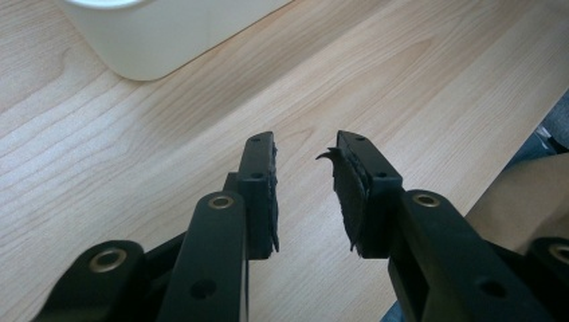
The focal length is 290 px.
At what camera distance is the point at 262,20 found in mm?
217

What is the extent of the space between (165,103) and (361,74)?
14.6cm

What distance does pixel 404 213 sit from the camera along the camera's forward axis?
7.3cm

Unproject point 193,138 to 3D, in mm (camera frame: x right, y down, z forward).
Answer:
(-58, -14, 186)

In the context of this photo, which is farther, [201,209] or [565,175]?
[565,175]

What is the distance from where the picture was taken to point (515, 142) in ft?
0.819

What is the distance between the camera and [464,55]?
10.18 inches

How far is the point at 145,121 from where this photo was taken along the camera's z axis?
181 mm

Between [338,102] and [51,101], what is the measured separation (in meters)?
0.184

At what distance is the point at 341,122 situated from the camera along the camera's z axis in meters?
0.214

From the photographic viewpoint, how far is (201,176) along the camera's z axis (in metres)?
0.182

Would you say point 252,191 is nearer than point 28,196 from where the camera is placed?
Yes

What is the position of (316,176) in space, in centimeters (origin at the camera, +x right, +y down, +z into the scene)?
(2.2, 1.0, 20.0)

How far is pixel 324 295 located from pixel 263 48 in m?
0.174

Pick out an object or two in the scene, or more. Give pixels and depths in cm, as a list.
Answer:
- box [144,40]: 14.4 cm

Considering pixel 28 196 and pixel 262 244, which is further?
pixel 28 196

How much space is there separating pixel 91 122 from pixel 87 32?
59mm

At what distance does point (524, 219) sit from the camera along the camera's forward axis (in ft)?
0.805
